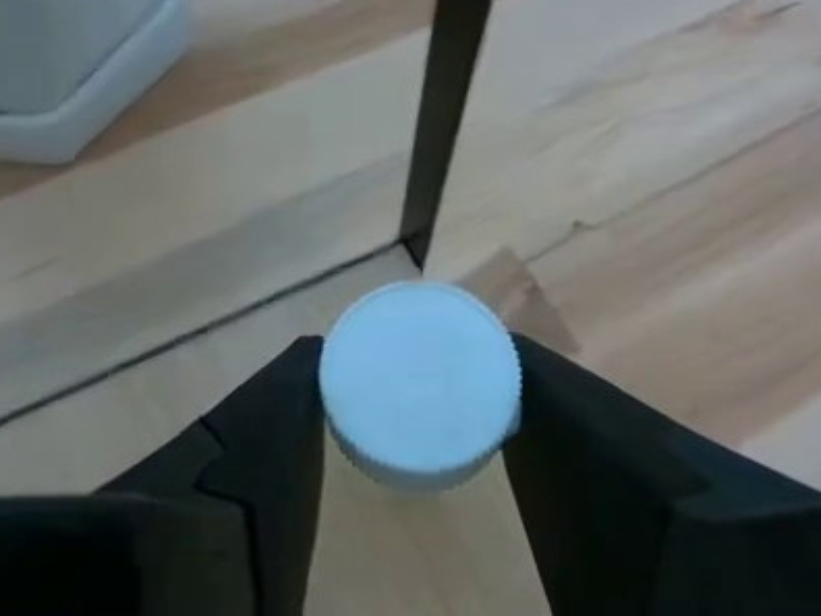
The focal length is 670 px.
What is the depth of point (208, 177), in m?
0.229
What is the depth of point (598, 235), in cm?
22.1
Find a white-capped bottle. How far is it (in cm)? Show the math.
Position in the image: (419, 384)
Opposite edges: (419, 281), (419, 488)
Apparent size = 488 − 281 = 207 px
Actual size ≈ 2.8 cm
Distance from the camera = focal length × actual size / apparent size = 670 × 2.8 / 207 = 9.1 cm
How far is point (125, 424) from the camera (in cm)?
19.2
